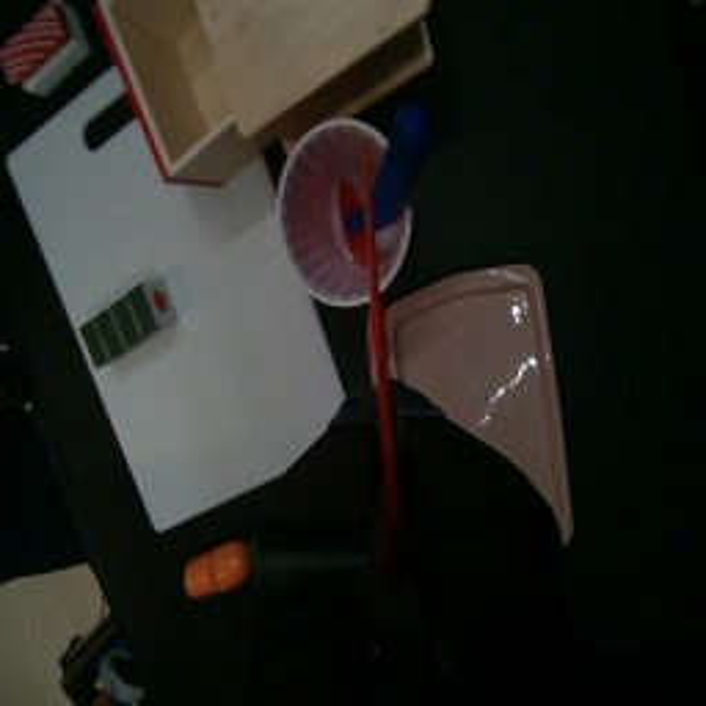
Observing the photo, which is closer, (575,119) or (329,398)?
(575,119)

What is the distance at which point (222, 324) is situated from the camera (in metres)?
0.465

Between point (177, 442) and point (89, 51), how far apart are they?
32.9 centimetres

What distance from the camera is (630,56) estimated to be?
36.3cm

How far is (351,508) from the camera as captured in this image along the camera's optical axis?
0.078 m

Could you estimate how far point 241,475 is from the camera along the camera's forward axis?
1.587 feet

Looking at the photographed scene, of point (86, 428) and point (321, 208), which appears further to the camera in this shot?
point (86, 428)

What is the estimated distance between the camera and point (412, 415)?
0.112 meters

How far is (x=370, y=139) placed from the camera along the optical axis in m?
0.324

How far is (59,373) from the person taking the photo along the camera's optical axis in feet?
1.689

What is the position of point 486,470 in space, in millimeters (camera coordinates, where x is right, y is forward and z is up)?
(26, 86, -17)

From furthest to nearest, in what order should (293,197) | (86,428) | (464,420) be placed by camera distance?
(86,428), (464,420), (293,197)

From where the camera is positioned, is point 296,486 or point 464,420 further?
point 464,420

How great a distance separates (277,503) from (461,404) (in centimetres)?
36.5

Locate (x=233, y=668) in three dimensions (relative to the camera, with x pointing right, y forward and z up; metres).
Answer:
(-0.149, 0.521, -0.287)

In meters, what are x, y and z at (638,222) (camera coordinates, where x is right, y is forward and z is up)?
(0.250, 0.378, 0.087)

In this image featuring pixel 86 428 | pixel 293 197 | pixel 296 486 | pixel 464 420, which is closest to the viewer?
pixel 296 486

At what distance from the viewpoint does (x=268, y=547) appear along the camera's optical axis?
0.071m

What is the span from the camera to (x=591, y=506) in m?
0.417

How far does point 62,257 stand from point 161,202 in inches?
5.51

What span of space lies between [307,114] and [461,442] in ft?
1.023

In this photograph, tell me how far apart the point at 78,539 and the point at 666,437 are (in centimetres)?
66.4

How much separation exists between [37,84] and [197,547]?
42.1 centimetres
